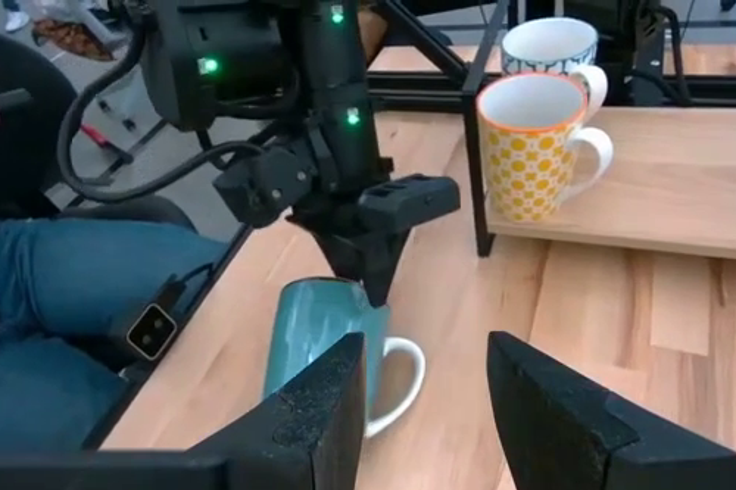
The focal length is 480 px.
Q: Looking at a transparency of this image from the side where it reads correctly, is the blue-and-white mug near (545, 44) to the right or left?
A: Right
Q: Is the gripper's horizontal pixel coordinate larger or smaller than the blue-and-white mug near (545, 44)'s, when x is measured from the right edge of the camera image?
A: Larger
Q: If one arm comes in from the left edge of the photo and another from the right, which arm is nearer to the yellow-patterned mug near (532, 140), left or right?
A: Right
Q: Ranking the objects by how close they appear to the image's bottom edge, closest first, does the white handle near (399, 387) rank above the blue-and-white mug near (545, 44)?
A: Yes
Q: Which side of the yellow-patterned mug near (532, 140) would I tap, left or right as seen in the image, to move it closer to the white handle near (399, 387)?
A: Right
